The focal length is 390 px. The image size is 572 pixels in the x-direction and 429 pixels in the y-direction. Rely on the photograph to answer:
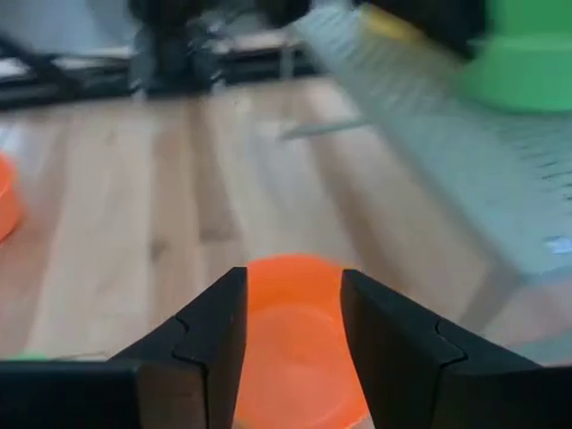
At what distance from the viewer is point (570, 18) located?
277 millimetres

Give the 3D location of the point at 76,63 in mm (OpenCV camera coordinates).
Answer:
(-317, -229, 563)

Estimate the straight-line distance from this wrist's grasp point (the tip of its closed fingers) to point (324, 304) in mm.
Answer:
185

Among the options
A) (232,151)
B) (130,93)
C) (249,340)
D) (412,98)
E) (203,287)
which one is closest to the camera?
(412,98)

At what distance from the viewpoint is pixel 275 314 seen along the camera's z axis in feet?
0.950

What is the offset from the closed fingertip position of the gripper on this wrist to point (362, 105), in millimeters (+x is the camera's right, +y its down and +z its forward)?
(47, -91, 147)

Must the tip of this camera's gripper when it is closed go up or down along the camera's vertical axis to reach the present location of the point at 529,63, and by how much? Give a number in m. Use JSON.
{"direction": "up", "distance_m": 0.099}

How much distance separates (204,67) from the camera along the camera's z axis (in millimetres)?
541

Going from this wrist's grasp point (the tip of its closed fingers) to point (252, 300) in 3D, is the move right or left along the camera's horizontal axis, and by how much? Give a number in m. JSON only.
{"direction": "left", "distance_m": 0.029}

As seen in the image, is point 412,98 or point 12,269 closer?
point 412,98

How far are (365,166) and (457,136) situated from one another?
20.1cm

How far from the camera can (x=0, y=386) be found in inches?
1.32

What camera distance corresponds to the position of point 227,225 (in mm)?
360

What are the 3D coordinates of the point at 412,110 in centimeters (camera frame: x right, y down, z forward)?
(7.9, -6.5, 24.7)

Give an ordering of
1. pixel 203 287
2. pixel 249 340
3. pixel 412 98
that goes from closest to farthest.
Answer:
pixel 412 98, pixel 249 340, pixel 203 287

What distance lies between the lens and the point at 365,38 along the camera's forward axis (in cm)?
32.7

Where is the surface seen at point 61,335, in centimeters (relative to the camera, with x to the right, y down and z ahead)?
(-16.9, 9.1, 27.7)

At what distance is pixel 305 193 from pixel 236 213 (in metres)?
0.074

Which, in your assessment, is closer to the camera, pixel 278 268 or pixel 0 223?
pixel 278 268

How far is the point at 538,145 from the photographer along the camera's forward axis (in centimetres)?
21.9

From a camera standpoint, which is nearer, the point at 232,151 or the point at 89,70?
the point at 232,151

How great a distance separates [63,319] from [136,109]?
0.316 metres

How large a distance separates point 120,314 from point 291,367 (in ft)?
0.452

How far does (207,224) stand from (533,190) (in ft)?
0.842

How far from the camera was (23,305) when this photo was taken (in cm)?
29.4

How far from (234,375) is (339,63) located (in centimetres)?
26.2

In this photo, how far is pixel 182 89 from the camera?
53.3cm
